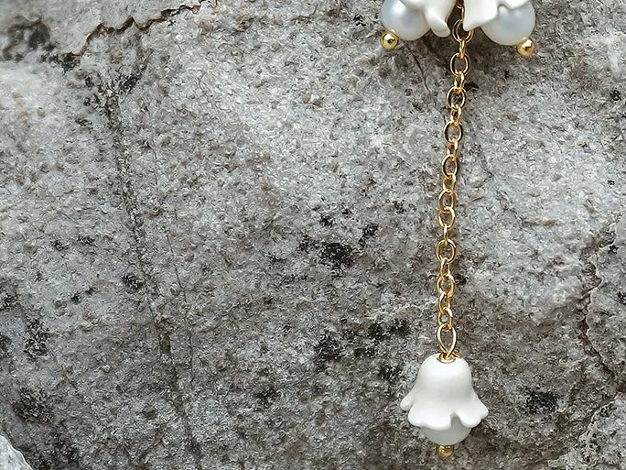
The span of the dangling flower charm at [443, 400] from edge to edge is 10 mm.
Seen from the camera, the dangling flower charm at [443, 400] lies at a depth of 230 mm.
